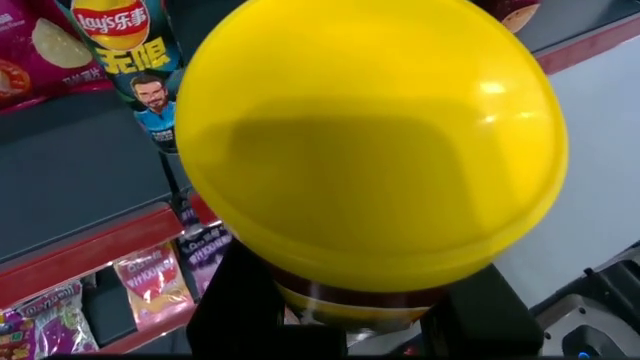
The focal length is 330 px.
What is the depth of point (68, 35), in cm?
34.2
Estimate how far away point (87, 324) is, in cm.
62.2
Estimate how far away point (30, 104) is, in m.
0.37
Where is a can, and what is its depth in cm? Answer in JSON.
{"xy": [123, 26], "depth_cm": 22.4}
